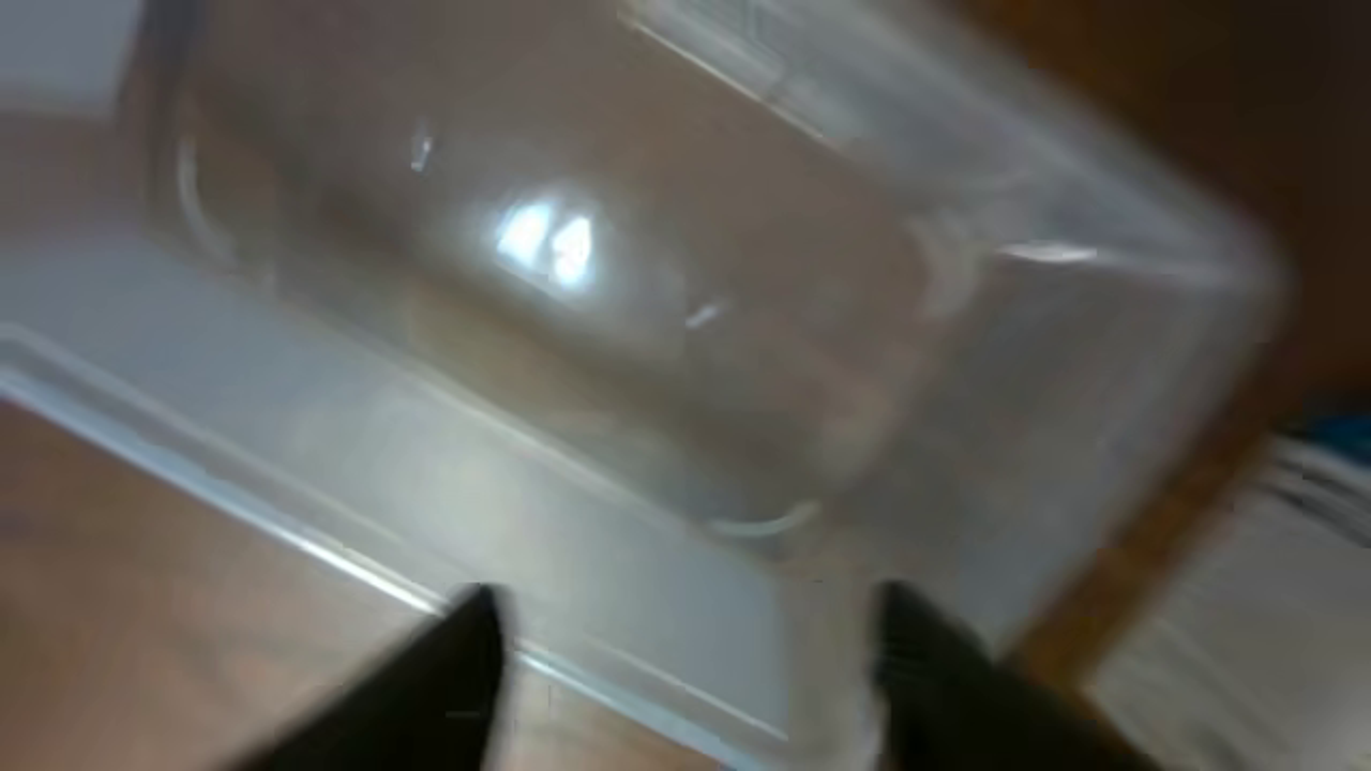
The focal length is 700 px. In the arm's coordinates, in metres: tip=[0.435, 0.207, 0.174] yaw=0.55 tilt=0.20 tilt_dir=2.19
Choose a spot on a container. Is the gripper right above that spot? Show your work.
Container: at (665, 311)
Going straight down, the gripper lands at: (688, 364)
Error right in the picture: about -0.009 m
Error up in the picture: about 0.021 m
Picture right, in the arm's axes = (cos(yaw), sin(yaw)) = (cos(0.55), sin(0.55)) = (0.853, 0.523)
Picture up, in the arm's axes = (-sin(yaw), cos(yaw)) = (-0.523, 0.853)
Move = error right * picture right + error up * picture up = -0.009 * (0.853, 0.523) + 0.021 * (-0.523, 0.853) = (-0.019, 0.013) m
Target = tip + move = (0.435, 0.207) + (-0.019, 0.013) = (0.416, 0.220) m
Length of the move = sqrt((-0.019)^2 + 0.013^2) = 0.023 m
Lined up (within 0.02 m)? 0.023 >= 0.02, so no
